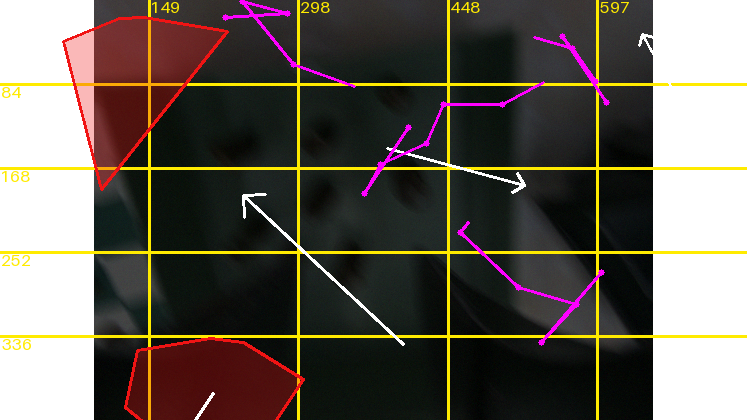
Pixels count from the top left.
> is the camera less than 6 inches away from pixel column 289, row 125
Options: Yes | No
No
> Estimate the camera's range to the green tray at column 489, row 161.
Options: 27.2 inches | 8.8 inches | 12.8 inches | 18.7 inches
8.8 inches
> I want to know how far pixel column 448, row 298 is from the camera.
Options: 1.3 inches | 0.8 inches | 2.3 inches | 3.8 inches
3.8 inches
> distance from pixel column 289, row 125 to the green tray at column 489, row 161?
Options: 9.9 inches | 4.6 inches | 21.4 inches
4.6 inches
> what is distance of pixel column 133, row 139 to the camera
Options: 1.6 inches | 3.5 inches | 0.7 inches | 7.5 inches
7.5 inches
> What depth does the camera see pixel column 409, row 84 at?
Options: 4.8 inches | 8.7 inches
8.7 inches
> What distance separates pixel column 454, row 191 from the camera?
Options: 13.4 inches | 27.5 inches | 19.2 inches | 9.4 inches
9.4 inches
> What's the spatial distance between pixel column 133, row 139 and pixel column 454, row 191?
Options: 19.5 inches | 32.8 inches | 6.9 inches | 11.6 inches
6.9 inches
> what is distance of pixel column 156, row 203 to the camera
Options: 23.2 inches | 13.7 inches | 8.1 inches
8.1 inches
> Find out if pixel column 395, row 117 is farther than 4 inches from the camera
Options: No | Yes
Yes
